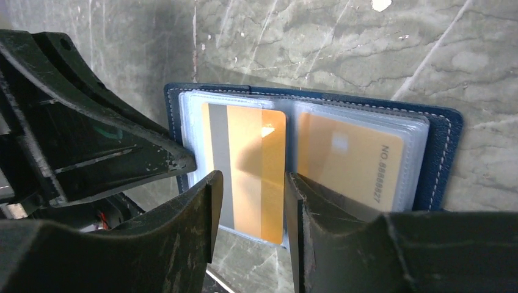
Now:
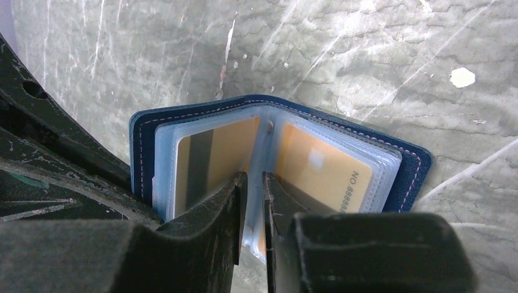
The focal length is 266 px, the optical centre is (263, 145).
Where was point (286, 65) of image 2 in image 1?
[242, 34]
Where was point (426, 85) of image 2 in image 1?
[355, 17]
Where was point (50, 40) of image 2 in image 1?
hidden
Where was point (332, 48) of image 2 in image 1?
[275, 8]
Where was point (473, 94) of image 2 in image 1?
[393, 14]
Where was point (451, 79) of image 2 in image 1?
[373, 6]
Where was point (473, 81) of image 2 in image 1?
[390, 2]
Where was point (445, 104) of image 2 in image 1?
[373, 30]
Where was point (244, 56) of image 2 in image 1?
[208, 37]
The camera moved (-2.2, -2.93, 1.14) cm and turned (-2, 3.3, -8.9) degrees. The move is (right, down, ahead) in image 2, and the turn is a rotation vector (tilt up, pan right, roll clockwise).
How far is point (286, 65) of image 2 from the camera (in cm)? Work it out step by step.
Match in image 1: (242, 34)
Lens distortion: small
With the camera's turn undone = (242, 34) rotated by (2, -3.3, 8.9) degrees = (245, 19)
Shift in y = 19 − 65 = -46 px
Pixels from centre = 19 − 145 = -126 px
Depth = (focal length × move down − pixels from centre × move ahead) ÷ shift = (266 × (-2.93) − (-126) × 1.14) ÷ (-46) = (-779.38 − (-143.64)) ÷ (-46) = -635.74 ÷ (-46) = 13.8 cm
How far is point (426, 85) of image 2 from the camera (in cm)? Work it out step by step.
Match in image 1: (355, 17)
Lens distortion: small
With the camera's turn undone = (355, 17) rotated by (2, -3.3, 8.9) degrees = (359, 23)
Shift in x = 359 − 426 = -67 px
Pixels from centre = 359 − 263 = 96 px
Depth = (focal length × move right − pixels from centre × move ahead) ÷ shift = (266 × (-2.2) − 96 × 1.14) ÷ (-67) = (-585.2 − 109.44) ÷ (-67) = -694.64 ÷ (-67) = 10.4 cm
